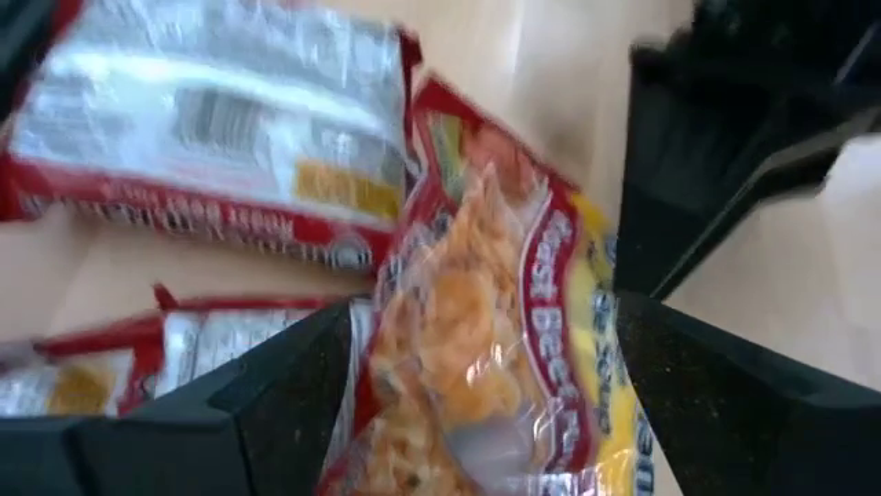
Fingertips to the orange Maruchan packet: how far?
0.026 meters
